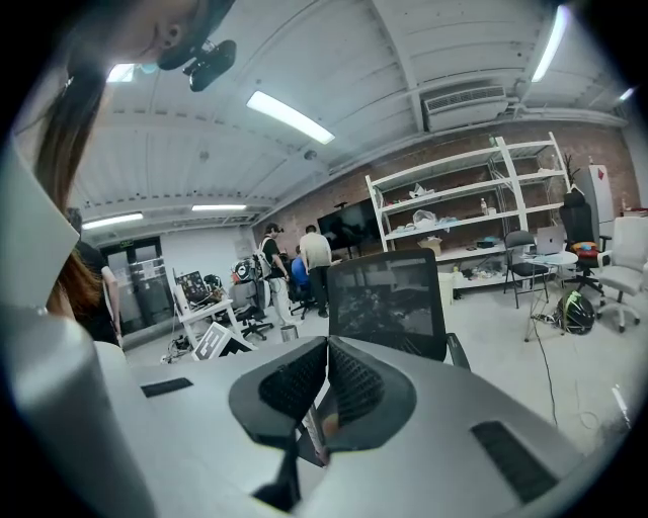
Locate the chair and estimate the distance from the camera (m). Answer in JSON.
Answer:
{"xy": [385, 294], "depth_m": 0.626}

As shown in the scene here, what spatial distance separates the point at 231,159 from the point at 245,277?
2135 millimetres

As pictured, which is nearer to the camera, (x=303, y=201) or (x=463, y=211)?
(x=463, y=211)

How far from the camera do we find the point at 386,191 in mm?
2734

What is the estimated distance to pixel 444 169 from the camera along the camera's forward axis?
6.208 ft

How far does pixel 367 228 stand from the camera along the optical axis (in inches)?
105.60

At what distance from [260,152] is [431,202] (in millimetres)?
3151

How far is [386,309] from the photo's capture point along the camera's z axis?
0.614 m

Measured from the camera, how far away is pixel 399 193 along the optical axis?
2.613m

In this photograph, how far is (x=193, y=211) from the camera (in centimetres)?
338.7

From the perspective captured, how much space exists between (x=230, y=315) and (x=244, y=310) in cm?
43.5

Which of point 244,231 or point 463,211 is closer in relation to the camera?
point 463,211

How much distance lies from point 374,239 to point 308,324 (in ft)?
6.173

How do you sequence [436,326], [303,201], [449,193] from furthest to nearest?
[303,201] > [449,193] > [436,326]

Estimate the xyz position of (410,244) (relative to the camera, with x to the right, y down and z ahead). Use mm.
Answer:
(1552, -351, 2638)

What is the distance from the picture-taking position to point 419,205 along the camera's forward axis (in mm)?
2387

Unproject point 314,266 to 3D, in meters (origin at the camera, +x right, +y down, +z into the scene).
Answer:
(-0.213, 0.059, 2.553)

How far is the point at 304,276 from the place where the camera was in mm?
2709
